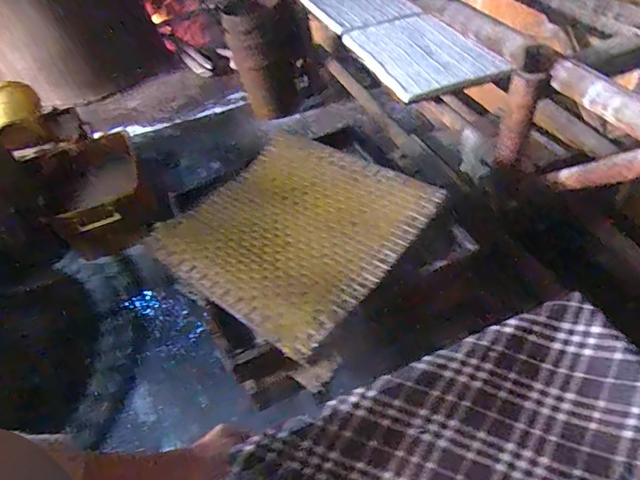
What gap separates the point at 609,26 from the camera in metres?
1.211

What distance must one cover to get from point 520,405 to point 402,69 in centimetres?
142.0

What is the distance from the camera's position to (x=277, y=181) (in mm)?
1102

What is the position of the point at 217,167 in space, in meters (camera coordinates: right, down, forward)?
(-0.624, -0.442, 2.698)

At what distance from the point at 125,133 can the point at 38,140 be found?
0.440 m

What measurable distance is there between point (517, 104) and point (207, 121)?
6.559 ft

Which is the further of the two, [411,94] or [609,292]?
[411,94]

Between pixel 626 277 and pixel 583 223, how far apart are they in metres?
0.178

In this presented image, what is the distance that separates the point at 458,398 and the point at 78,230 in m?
1.690

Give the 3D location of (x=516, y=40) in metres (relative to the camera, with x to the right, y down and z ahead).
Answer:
(0.480, -0.488, 1.085)

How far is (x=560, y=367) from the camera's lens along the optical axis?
2.039ft

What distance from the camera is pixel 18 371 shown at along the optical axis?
3.657 feet

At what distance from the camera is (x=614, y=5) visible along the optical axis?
1206 millimetres

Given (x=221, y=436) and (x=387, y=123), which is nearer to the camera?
(x=221, y=436)

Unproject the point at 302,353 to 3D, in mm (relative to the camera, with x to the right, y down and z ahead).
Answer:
(-30, 193, 755)

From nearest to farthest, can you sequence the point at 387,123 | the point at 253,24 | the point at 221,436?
1. the point at 221,436
2. the point at 387,123
3. the point at 253,24

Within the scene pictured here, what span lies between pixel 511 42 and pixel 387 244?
24.22 inches

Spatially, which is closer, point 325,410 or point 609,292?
point 325,410

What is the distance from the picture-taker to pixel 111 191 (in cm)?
214.3

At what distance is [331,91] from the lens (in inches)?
95.98

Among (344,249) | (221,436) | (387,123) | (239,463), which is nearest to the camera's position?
(239,463)

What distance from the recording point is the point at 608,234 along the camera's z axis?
3.947ft

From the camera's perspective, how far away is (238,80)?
2.722 metres
